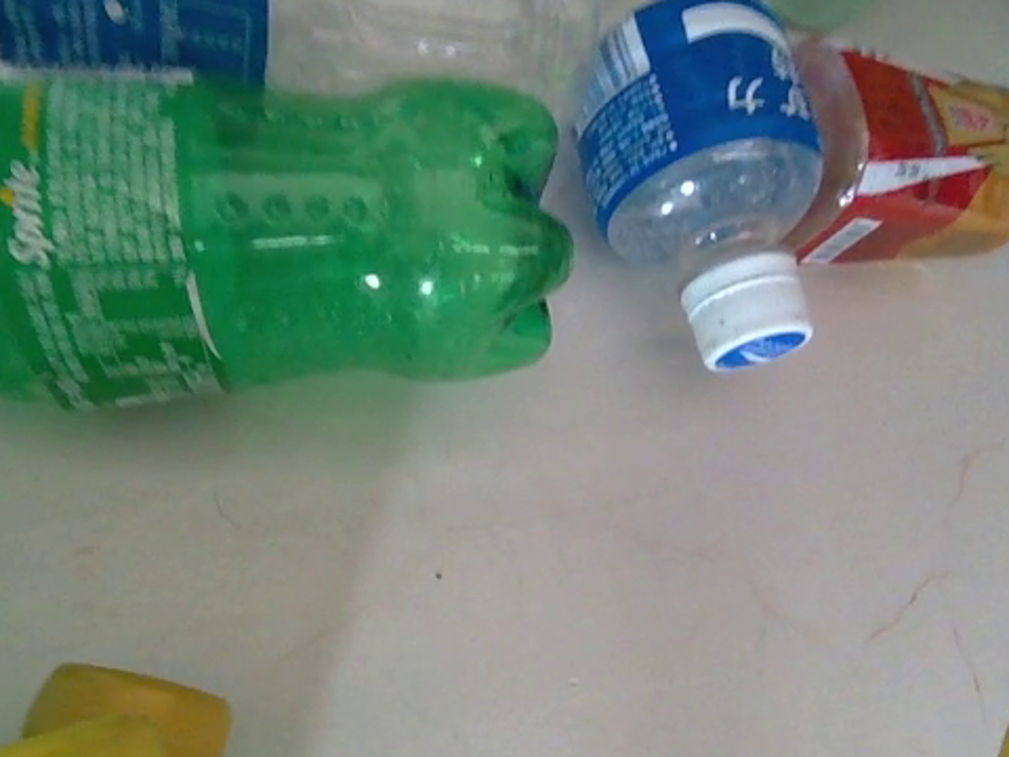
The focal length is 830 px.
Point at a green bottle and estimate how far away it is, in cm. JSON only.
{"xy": [116, 238], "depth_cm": 13.2}
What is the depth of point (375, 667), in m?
0.183
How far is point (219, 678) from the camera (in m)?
0.170
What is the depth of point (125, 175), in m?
0.132
